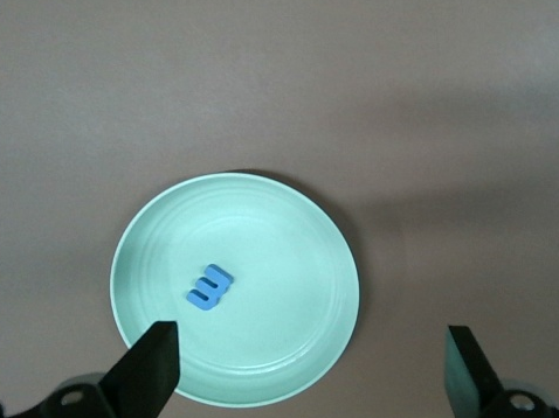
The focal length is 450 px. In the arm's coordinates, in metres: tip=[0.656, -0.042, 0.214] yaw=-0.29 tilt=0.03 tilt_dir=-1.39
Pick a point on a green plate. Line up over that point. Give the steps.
Green plate: pixel (280, 242)
Going straight down, the gripper lands at: (325, 227)
Gap right in the image ≈ -0.039 m
Gap up in the image ≈ -0.016 m
Image right, in the arm's axes = (cos(yaw), sin(yaw)) = (cos(-0.29), sin(-0.29)) = (0.958, -0.286)
Image up, in the arm's axes = (-sin(yaw), cos(yaw)) = (0.286, 0.958)
Move = gap right × image right + gap up × image up = -0.039 × (0.958, -0.286) + (-0.016) × (0.286, 0.958) = (-0.042, -0.004) m
New position = tip + move = (0.656, -0.042) + (-0.042, -0.004) = (0.614, -0.046) m
Distance to move = √((-0.042)² + (-0.004)²) = 0.042 m
Lined up to begin with (within 0.02 m)? 0.042 ≥ 0.02, so no
